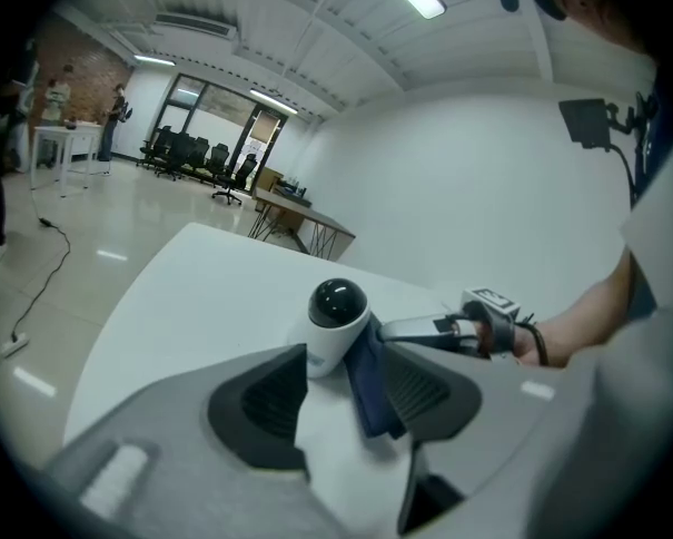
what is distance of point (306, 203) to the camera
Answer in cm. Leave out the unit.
268.9
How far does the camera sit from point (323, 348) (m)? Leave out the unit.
0.153
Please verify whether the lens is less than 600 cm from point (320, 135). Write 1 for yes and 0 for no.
1
